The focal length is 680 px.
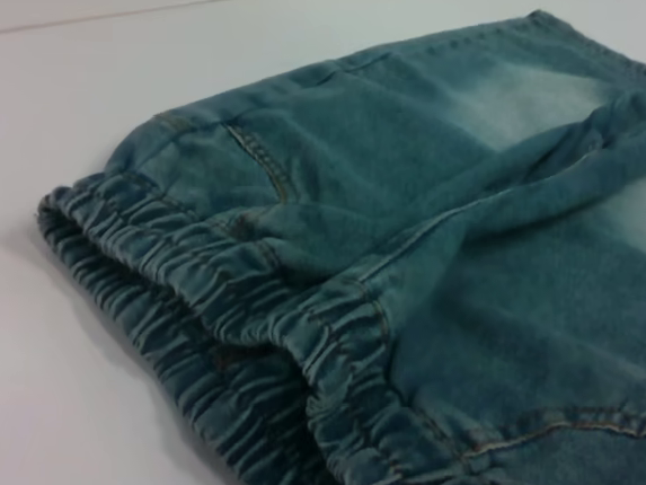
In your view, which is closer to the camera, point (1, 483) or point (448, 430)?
point (1, 483)

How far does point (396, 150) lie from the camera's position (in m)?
0.382

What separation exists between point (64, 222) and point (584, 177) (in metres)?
0.258

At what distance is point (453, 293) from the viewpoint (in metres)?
0.299

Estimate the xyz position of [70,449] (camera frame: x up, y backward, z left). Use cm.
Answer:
(-6.5, -21.8, 7.9)

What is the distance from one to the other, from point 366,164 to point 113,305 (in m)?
0.165

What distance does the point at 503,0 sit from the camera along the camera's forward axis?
63.5 centimetres

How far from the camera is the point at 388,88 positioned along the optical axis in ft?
1.437

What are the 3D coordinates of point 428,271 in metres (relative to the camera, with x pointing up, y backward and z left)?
(-0.012, -0.281, -0.043)

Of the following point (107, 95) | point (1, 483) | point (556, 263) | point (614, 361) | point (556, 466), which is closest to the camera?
point (1, 483)

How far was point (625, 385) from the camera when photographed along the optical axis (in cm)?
27.5

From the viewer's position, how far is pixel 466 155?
1.288 feet

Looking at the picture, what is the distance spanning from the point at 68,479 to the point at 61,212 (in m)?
0.116

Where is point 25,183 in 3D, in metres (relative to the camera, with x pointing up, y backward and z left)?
(0.026, -0.310, 0.132)

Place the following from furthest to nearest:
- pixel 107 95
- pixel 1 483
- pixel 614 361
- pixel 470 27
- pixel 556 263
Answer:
1. pixel 470 27
2. pixel 107 95
3. pixel 556 263
4. pixel 614 361
5. pixel 1 483

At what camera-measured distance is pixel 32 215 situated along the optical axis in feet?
0.967

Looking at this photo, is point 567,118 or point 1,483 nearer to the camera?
point 1,483

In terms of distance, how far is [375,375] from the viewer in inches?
9.63

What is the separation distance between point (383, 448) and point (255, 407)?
45mm

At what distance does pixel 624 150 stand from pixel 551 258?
0.095 metres

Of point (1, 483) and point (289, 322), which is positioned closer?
point (1, 483)

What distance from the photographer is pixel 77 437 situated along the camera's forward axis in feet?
0.727

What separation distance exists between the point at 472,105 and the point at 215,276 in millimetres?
253
